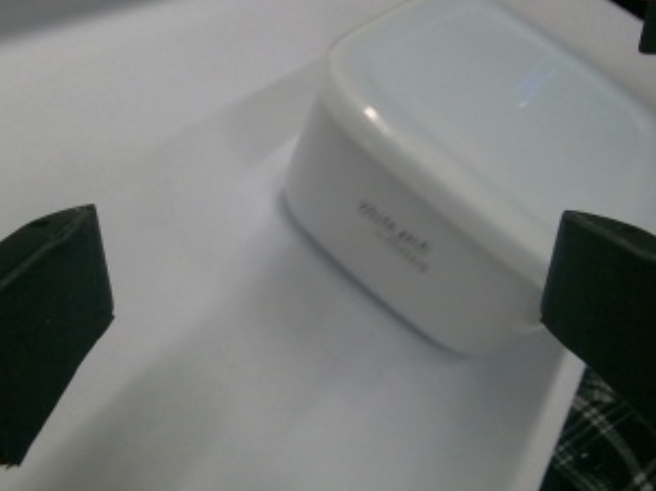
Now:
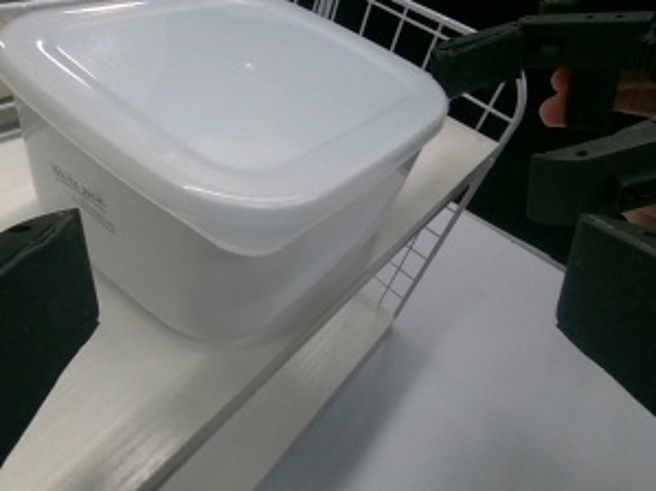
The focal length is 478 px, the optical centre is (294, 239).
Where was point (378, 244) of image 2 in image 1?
out of view
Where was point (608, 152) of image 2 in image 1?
moved
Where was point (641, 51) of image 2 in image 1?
out of view
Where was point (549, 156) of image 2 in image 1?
moved
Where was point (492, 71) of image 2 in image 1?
moved
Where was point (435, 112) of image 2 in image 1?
moved
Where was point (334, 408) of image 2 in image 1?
out of view
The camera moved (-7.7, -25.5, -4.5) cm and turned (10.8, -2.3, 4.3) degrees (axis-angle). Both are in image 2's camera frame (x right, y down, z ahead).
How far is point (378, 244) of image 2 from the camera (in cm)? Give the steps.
In image 1: out of view, so can't triangulate
Depth by eye ~ 20.2 cm
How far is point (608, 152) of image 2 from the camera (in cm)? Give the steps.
In image 1: it moved, so can't triangulate
Depth by eye ~ 12.5 cm
